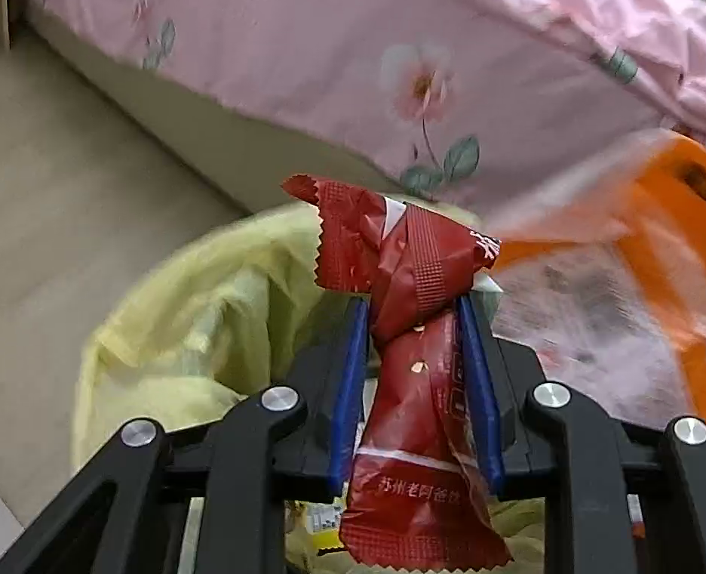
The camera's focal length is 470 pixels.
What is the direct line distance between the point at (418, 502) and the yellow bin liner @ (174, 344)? Around 0.149 m, point to point.
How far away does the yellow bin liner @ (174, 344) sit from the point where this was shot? The camera is 0.206 m from the yellow bin liner @ (174, 344).
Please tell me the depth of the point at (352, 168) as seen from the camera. About 0.657 m.
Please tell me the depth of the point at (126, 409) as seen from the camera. The camera is 0.176 m from the point at (126, 409).
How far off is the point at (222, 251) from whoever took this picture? It's roughly 0.224 m from the lens.
